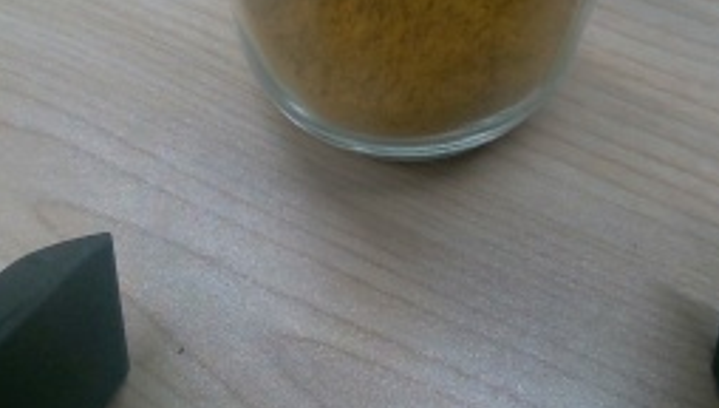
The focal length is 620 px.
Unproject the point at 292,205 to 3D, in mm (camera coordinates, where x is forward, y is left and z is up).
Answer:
(89, 10, 0)

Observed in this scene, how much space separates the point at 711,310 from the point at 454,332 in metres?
0.035

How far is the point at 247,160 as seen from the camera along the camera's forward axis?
9.3 centimetres

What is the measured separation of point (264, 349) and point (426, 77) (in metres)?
0.040

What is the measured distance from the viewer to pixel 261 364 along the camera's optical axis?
78 mm

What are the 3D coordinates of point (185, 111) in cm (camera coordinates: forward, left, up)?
(9.8, 2.7, 1.5)

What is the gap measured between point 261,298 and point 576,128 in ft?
0.177

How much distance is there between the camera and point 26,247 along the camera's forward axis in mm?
87

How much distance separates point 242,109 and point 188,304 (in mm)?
33

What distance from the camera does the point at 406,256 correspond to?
8.5 cm

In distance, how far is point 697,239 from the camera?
8.6 centimetres

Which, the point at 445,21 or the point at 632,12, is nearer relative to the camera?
the point at 445,21

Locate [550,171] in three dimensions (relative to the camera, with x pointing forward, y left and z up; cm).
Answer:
(9.2, -2.8, 0.5)

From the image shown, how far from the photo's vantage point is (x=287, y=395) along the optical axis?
0.077 m

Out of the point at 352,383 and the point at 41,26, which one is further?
the point at 41,26

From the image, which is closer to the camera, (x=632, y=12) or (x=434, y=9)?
(x=434, y=9)

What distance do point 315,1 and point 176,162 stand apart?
0.038m

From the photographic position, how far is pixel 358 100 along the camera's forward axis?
3.04 inches

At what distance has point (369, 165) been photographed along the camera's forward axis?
9.2cm

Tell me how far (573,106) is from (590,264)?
1.07 inches

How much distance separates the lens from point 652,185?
0.090 m
